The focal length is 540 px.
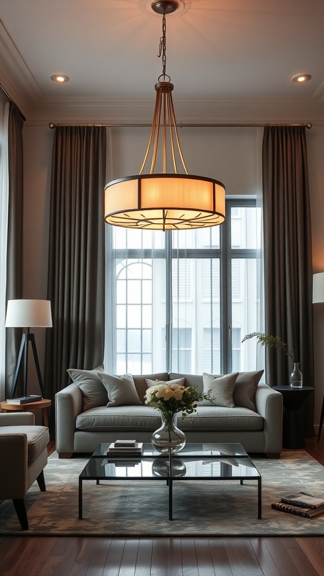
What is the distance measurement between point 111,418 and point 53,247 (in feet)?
6.42

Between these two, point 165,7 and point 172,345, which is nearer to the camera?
point 165,7

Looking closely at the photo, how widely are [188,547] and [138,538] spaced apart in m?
0.29

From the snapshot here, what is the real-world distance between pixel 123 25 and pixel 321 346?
367 centimetres

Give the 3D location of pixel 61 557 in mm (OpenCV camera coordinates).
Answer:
(-511, 1364, 2715)

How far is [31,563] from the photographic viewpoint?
2.65 metres

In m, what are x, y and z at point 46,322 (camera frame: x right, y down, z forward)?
(-1.06, 0.32, 4.91)

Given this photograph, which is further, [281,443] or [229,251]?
[229,251]

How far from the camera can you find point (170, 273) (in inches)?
226

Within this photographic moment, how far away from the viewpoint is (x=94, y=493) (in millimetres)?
3680

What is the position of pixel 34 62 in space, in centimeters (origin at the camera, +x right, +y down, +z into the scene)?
(-114, -201, 480)

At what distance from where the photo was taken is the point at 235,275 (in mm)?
5871

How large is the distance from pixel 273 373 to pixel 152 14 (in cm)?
350

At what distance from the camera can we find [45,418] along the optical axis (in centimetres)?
515

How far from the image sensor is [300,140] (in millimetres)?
5703

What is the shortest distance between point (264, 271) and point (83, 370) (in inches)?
83.5

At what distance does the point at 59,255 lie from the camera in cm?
557

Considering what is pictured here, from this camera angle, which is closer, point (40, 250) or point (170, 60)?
point (170, 60)

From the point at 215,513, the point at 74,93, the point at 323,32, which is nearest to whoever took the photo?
the point at 215,513

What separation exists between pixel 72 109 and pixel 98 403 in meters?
3.11

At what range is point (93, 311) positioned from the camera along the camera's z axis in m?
5.54

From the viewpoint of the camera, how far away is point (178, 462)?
11.4ft

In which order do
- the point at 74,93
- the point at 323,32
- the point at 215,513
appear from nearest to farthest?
1. the point at 215,513
2. the point at 323,32
3. the point at 74,93
